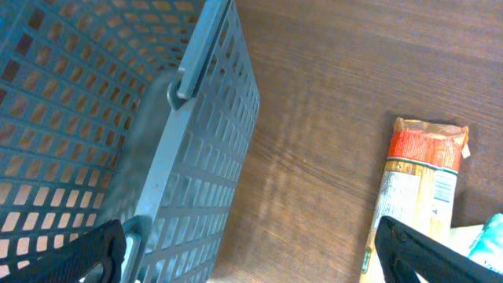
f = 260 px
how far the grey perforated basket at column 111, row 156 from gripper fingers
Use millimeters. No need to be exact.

Approx. 426mm.

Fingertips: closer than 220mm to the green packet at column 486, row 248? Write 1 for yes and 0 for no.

0

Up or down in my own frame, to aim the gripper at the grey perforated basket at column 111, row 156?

Down.

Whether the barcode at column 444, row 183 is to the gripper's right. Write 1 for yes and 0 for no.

1

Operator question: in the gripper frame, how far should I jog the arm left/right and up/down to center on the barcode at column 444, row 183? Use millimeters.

Right by 250mm, then down by 121mm.

